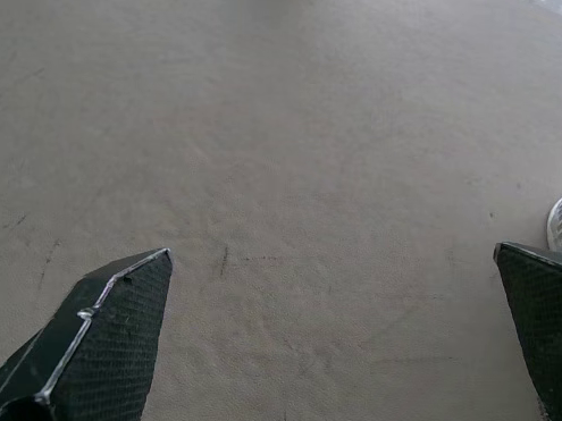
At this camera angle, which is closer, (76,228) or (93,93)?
(76,228)

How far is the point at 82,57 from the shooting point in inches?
7.88

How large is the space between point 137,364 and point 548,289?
75mm

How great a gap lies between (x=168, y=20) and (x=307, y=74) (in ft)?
0.255

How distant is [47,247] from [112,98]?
74 millimetres

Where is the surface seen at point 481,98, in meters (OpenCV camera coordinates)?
(0.095, -0.053, 0.209)

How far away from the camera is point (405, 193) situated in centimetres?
16.5

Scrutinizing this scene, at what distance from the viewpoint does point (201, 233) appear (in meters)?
0.146

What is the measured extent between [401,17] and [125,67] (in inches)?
6.05

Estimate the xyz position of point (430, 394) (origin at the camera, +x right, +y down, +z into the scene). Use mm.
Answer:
(40, 49, 117)

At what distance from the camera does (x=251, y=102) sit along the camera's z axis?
0.190 metres

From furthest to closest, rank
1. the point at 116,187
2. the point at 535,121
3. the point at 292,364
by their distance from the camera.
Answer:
the point at 535,121 → the point at 116,187 → the point at 292,364

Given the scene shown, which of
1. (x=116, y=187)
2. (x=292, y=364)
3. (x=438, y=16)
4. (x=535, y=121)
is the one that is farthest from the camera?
(x=438, y=16)

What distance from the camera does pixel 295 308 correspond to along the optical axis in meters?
0.132

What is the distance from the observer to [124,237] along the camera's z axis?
0.467ft

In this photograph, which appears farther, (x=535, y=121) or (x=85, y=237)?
(x=535, y=121)

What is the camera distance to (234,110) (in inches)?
7.32

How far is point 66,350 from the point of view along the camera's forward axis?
61 millimetres

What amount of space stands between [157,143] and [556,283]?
0.139 meters

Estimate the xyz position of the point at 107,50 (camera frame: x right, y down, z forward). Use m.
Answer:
(-0.079, -0.073, 0.205)

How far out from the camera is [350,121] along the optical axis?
0.616 ft

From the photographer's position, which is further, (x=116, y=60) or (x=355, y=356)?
(x=116, y=60)

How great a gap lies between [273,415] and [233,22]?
7.52 inches
